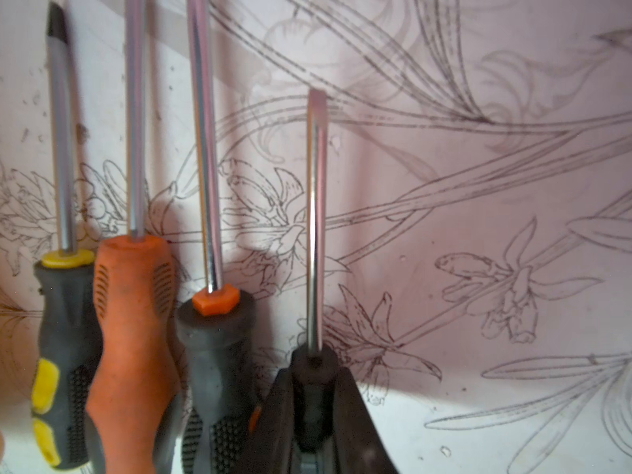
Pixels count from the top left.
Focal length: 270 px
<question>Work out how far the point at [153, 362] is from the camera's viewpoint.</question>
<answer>92 mm</answer>
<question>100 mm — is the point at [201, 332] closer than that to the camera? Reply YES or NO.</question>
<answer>YES</answer>
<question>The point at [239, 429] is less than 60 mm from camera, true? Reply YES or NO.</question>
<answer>NO</answer>
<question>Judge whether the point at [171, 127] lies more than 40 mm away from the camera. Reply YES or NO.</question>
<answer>YES</answer>
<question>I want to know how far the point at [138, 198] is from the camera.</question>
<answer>86 mm</answer>
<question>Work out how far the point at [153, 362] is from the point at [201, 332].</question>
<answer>31 mm</answer>
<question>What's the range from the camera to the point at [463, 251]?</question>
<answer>84 mm</answer>
